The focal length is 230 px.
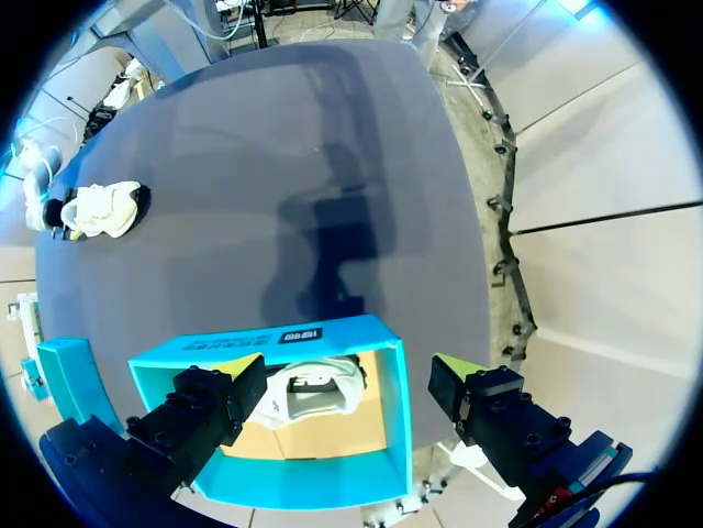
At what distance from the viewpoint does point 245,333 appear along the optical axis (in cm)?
32.8

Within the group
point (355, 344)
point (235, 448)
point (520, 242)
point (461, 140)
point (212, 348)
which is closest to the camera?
point (355, 344)

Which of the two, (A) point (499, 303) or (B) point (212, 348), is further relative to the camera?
(A) point (499, 303)

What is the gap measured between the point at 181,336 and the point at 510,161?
1980 mm

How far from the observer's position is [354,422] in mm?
362

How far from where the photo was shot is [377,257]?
37.1 centimetres

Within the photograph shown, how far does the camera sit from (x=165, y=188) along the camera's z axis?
0.329m

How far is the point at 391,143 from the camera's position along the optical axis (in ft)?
1.229

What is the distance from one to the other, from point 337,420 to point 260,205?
1.312ft

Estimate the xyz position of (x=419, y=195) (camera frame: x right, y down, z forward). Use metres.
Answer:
(0.121, -0.129, 0.379)

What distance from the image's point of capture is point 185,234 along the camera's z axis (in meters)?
0.336

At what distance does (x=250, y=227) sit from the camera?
0.350 meters

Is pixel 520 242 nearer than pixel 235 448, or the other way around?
pixel 235 448

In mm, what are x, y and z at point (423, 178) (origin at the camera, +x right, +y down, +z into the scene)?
(132, -163, 380)

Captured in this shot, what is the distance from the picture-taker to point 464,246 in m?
0.388

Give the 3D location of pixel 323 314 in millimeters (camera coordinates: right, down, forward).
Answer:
(-42, 70, 361)

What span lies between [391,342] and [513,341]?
5.099 ft

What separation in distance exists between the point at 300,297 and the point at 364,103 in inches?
15.01

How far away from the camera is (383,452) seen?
14.04 inches

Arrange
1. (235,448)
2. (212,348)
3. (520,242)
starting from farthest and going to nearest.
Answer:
(520,242), (235,448), (212,348)

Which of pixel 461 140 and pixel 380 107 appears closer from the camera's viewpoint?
pixel 380 107

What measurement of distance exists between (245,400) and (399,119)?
47.7 centimetres

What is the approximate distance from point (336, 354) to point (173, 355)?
0.226m
